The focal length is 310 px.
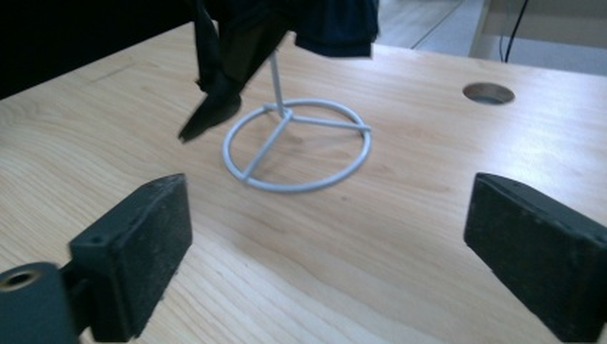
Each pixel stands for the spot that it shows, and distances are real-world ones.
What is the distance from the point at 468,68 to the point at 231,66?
1.046 feet

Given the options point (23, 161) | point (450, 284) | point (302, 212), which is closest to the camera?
point (450, 284)

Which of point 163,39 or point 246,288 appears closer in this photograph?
point 246,288

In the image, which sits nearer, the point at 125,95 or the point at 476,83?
the point at 476,83

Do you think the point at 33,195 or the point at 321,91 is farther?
the point at 321,91

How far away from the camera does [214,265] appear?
0.203m

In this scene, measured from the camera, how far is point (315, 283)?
188 millimetres

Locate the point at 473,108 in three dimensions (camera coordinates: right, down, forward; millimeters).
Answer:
(170, -64, 307)

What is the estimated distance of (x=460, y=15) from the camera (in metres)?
2.338

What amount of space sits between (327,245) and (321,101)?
178 millimetres

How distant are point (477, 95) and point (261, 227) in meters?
0.280

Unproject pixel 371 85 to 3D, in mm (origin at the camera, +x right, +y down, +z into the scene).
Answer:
(80, -101, 358)

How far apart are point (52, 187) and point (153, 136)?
9.7 centimetres

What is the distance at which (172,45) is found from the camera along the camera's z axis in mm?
525

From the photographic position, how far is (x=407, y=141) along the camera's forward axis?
0.912 ft

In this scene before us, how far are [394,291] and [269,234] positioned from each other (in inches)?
3.49

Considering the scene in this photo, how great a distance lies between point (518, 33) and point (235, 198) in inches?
55.15

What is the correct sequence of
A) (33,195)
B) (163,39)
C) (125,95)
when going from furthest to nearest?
(163,39)
(125,95)
(33,195)

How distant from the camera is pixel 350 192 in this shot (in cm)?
23.9

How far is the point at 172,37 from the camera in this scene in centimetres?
55.1

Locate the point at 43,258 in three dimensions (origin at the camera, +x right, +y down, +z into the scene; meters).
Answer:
(-0.183, 0.061, 0.219)

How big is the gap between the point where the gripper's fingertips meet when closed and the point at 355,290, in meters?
0.096

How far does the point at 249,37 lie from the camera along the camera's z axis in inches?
6.50

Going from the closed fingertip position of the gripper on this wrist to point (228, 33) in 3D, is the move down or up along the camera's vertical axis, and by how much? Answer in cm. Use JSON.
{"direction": "up", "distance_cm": 8.2}

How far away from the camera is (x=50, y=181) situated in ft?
0.926

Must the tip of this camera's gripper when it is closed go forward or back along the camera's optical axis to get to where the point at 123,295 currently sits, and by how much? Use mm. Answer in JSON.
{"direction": "back", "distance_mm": 51}

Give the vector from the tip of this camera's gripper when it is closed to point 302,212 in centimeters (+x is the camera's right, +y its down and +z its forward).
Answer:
(-0.8, 2.1, 11.6)
